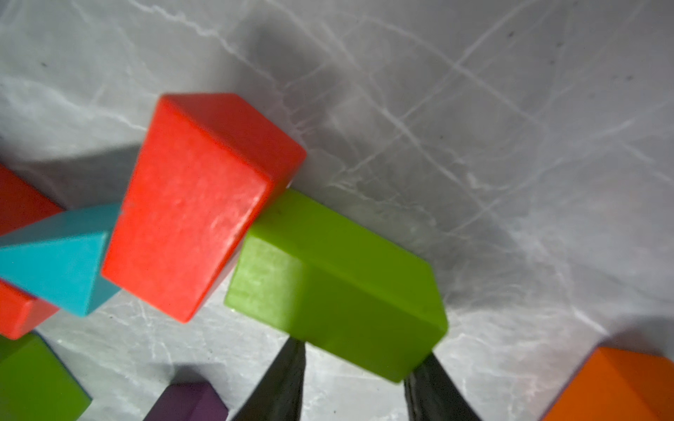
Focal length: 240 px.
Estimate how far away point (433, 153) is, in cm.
7.8
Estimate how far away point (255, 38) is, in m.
0.071
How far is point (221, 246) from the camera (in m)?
0.063
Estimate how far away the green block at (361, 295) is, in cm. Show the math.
Physical size: about 6.1 cm
Edges: (244, 240), (443, 334)
Size in pixels = sqrt((443 - 244)^2 + (334 - 240)^2) = 220 px
Depth = focal length * physical size / size in pixels = 240 * 6.1 / 220 = 6.7 cm
